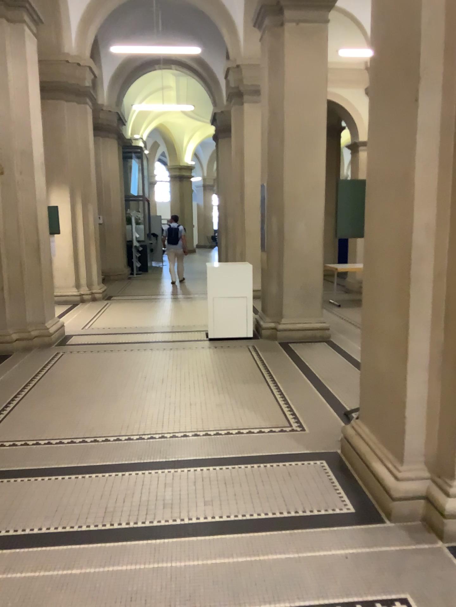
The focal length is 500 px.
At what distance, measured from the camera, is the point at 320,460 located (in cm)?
324

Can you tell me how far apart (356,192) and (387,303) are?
102cm

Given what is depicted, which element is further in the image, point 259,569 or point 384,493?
point 384,493

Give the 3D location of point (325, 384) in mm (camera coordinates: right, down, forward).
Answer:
(911, 810, 4652)

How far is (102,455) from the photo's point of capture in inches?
131

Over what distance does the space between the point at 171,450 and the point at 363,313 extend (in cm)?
157

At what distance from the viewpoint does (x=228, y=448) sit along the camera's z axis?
342 centimetres

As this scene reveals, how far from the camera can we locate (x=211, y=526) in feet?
8.27

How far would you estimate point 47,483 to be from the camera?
2977mm

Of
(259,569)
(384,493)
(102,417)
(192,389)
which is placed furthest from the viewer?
(192,389)

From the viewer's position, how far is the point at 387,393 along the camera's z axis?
2834 millimetres

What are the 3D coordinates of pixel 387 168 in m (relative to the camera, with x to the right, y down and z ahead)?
(0.88, -0.70, 2.75)

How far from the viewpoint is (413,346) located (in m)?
2.49

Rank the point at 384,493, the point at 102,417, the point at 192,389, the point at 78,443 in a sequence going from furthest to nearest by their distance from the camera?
the point at 192,389, the point at 102,417, the point at 78,443, the point at 384,493

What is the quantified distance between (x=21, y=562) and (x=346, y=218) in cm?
276

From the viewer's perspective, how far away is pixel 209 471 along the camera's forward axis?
10.2ft

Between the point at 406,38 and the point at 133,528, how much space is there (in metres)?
2.84

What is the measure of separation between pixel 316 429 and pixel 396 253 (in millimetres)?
1620

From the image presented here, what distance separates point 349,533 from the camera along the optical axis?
2451mm

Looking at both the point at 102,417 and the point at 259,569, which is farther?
the point at 102,417

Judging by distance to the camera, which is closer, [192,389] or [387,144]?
[387,144]

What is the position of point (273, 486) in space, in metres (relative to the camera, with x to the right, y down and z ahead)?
(0.27, 1.10, 2.92)

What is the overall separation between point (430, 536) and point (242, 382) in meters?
2.52
